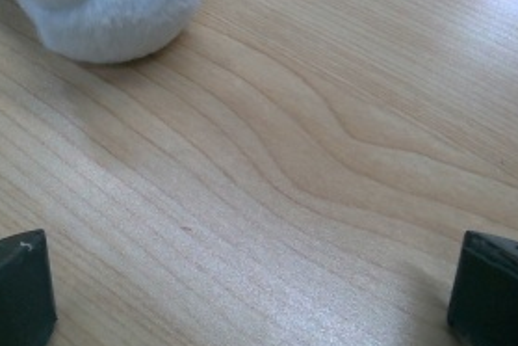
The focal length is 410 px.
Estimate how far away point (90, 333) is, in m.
0.096
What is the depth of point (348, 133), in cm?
12.1
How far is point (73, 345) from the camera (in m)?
0.095
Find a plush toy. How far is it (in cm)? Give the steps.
Location: (95, 30)
Opposite edges: (38, 30), (181, 30)
Apparent size = 181 - 38 = 143 px
True size ≈ 3.9 cm
Depth = focal length * true size / apparent size = 410 * 3.9 / 143 = 11.2 cm
